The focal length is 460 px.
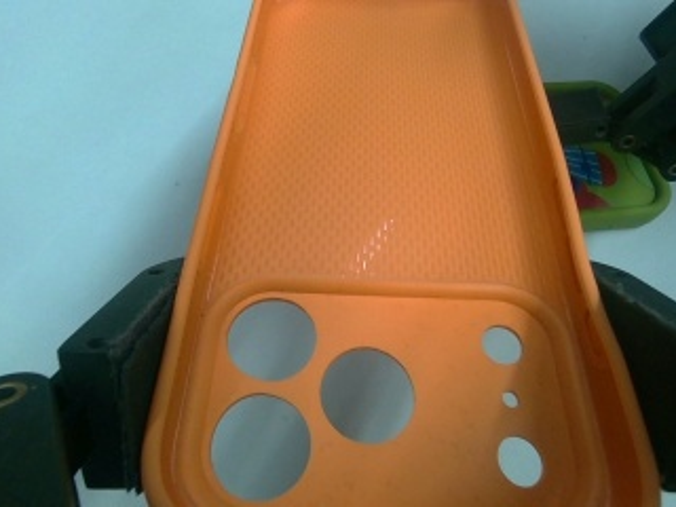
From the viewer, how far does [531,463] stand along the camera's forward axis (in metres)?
0.16

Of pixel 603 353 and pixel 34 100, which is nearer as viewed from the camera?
pixel 603 353

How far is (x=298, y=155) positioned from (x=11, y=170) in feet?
0.52

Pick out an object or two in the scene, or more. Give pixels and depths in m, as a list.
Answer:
- orange case [377, 191]: 0.098 m

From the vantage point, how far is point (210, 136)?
206 millimetres

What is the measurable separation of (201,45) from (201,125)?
5.1 cm

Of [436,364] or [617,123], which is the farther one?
[617,123]

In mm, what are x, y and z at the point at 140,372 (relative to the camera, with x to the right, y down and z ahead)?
(-28, 17, 66)

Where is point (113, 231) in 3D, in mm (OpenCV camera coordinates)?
(-90, -9, 184)

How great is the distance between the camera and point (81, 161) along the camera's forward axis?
0.642ft

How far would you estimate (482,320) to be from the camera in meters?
0.08

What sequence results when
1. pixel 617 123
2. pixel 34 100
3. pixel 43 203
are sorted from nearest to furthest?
pixel 617 123, pixel 43 203, pixel 34 100

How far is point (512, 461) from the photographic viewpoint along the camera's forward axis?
160 millimetres

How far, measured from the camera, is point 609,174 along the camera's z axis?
202 mm

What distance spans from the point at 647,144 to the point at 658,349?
13.3cm

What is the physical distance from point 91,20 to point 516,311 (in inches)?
9.83

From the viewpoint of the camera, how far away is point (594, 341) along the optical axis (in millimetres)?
76

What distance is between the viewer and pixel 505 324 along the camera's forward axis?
0.08 metres
